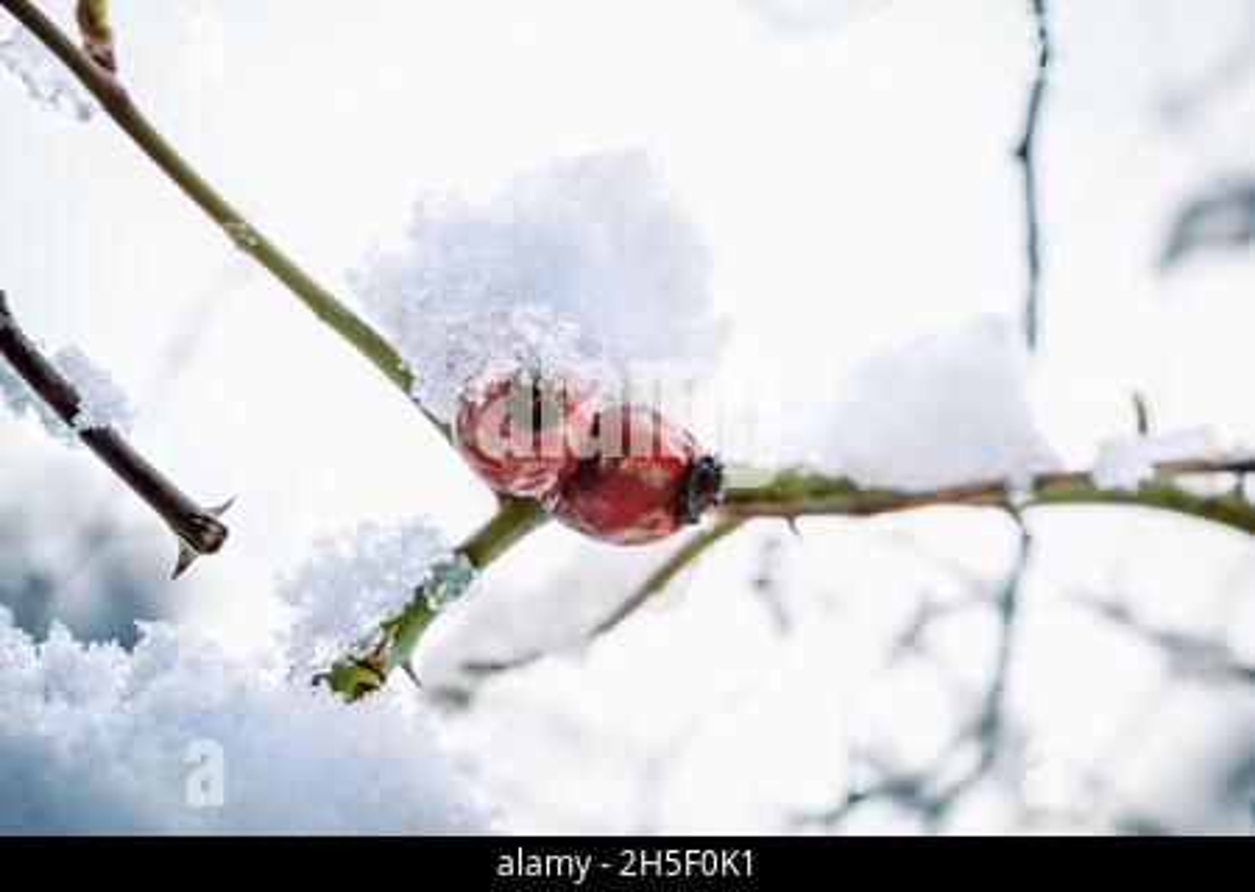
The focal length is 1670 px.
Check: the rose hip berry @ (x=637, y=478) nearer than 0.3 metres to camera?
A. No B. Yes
B
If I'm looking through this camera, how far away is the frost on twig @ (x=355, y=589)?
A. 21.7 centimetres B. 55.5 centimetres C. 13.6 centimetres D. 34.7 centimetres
C
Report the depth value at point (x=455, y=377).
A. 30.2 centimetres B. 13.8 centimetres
B
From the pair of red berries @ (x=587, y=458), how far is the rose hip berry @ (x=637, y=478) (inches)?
0.2 inches
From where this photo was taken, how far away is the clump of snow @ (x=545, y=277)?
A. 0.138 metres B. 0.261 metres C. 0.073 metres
A
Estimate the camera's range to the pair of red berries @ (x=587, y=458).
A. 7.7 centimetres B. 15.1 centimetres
B
